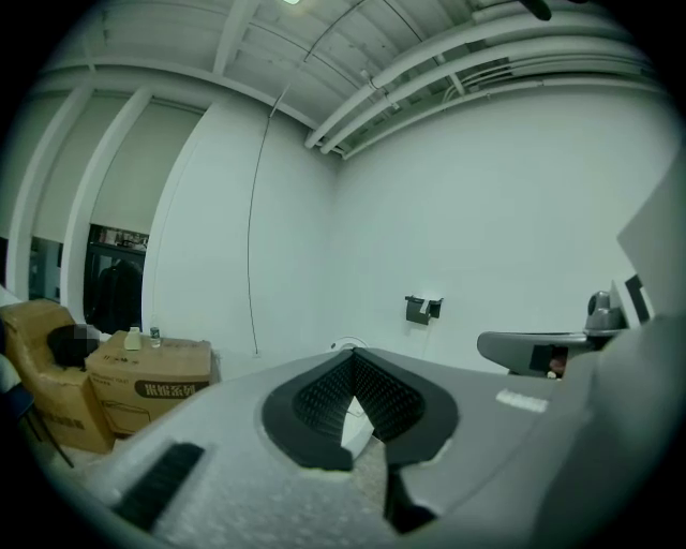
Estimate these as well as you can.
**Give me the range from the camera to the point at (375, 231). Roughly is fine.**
It's 126 cm away.

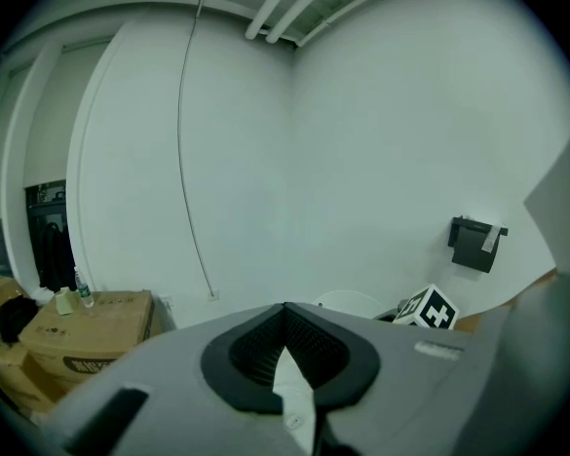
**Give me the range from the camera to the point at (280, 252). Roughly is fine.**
It's 122 cm away.

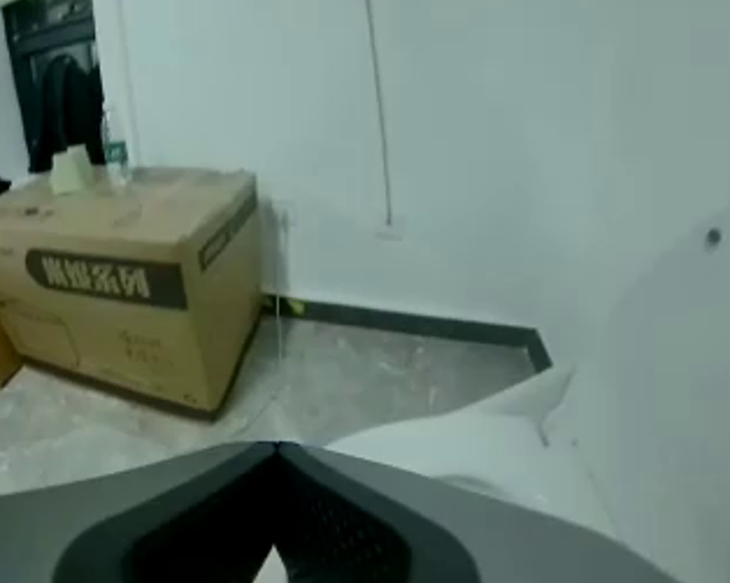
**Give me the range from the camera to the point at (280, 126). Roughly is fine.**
It's 94 cm away.

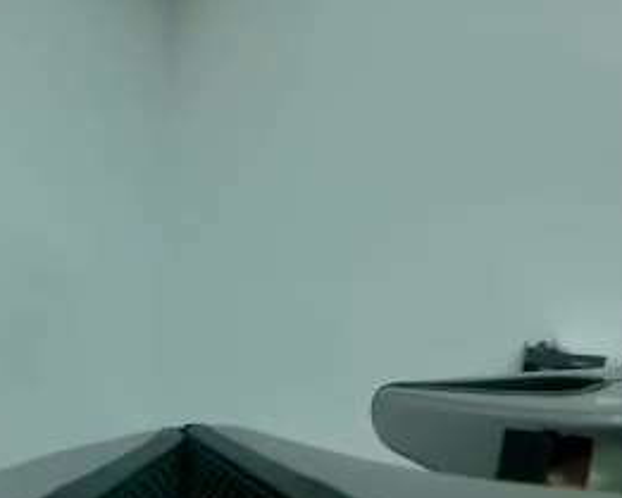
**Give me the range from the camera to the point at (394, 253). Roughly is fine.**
It's 80 cm away.

